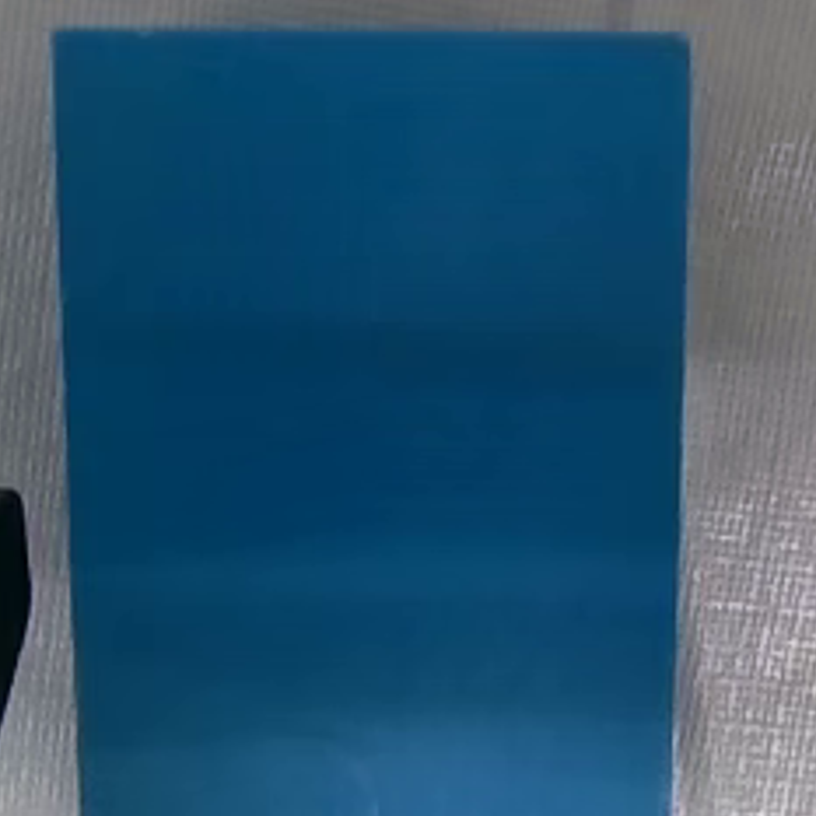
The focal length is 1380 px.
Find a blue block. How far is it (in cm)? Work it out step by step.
Position in the image: (372, 267)
Edge pixels: (75, 591), (674, 591)
Size in the image = 674 − 75 = 599 px
True size ≈ 3.9 cm
Depth = focal length × true size ÷ size in the image = 1380 × 3.9 ÷ 599 = 9.0 cm
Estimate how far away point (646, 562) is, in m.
0.091
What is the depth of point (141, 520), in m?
0.087
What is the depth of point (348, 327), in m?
0.087
